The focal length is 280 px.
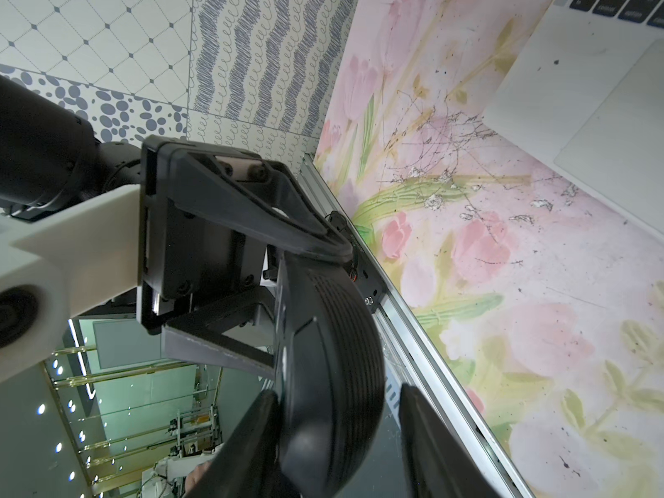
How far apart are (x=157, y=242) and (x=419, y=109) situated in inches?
13.56

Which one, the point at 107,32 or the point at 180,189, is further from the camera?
the point at 107,32

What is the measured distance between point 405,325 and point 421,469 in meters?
0.32

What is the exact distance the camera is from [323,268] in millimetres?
107

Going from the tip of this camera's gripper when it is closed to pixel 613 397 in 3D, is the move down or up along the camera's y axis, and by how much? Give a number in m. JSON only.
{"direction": "down", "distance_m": 0.052}

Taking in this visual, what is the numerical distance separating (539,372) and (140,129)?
0.68 m

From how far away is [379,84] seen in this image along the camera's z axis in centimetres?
43.3

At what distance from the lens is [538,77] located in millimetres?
233

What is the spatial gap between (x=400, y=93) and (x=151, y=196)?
36.8 cm

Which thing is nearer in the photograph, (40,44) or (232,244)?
(232,244)

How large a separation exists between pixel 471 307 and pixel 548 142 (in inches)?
6.36

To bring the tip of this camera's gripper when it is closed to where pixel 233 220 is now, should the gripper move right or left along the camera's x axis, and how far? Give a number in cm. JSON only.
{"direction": "left", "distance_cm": 4.4}

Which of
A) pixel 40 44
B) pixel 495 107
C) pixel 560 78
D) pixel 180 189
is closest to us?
pixel 180 189

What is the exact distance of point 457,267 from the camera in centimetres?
31.4

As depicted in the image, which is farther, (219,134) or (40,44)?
(219,134)

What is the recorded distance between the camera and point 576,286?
0.719 feet

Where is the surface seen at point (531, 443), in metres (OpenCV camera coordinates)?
(0.179, 0.162, 0.249)

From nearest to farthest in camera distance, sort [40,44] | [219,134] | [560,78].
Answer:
[560,78] → [40,44] → [219,134]

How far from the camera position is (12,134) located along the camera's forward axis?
13.4cm

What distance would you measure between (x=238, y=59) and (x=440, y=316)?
21.08 inches

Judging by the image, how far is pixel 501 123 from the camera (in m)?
0.26

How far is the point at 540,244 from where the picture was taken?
9.50 inches

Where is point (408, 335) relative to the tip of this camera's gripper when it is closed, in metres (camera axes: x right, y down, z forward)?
(0.103, 0.060, 0.283)

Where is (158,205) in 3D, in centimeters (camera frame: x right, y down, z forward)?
(-8.1, -1.9, 13.2)

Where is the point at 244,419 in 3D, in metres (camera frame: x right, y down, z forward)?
(-0.024, 0.044, 0.079)

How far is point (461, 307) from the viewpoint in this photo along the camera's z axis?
30.9 centimetres

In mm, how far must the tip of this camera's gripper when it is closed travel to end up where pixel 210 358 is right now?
78
